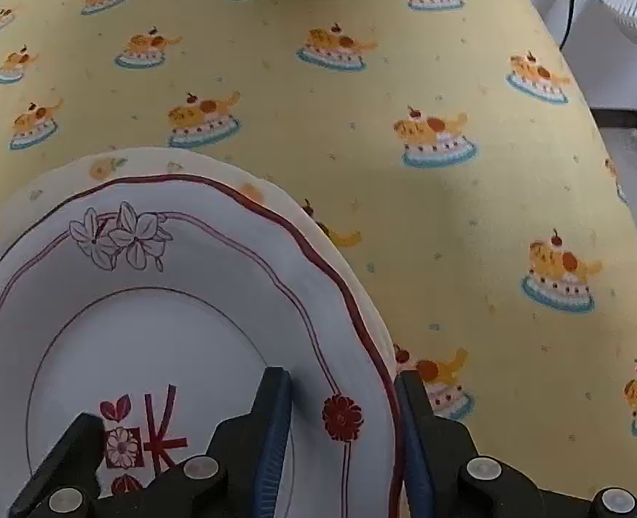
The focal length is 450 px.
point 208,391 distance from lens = 14.1 centimetres.
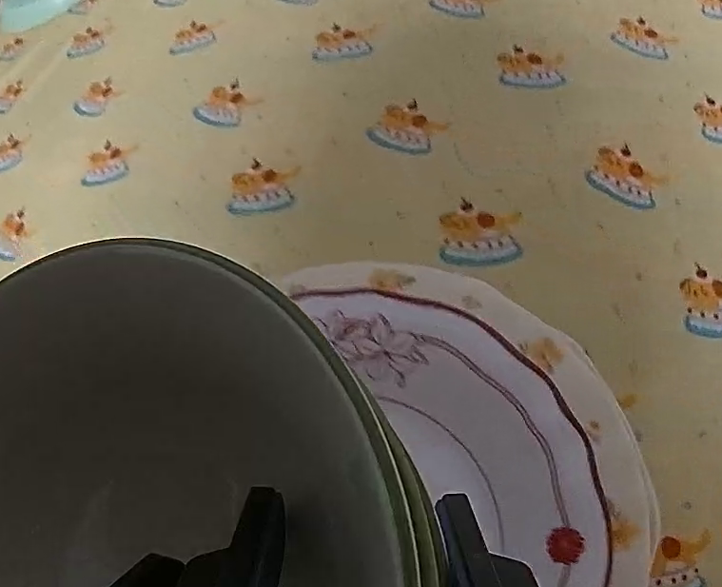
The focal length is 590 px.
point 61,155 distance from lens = 35.5 centimetres.
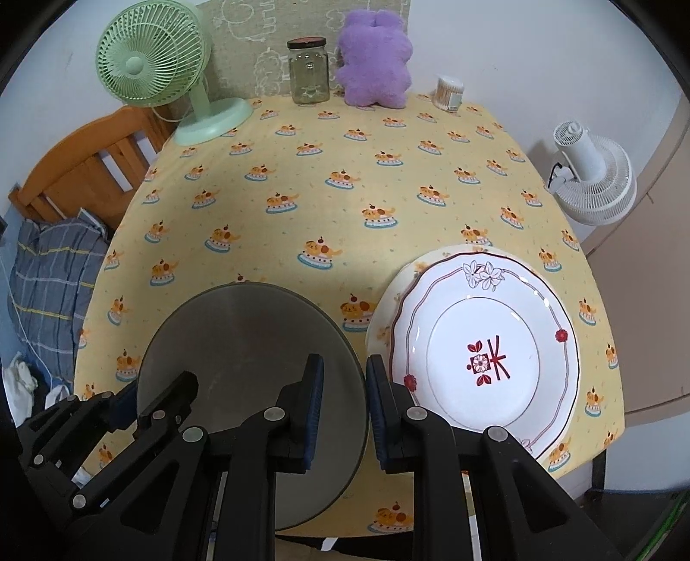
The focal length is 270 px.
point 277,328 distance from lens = 14.4 centimetres.
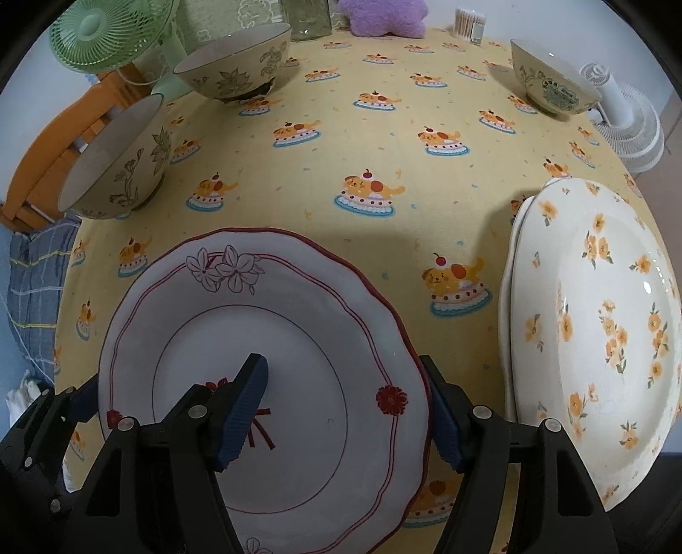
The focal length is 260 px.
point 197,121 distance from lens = 21.1 centimetres.
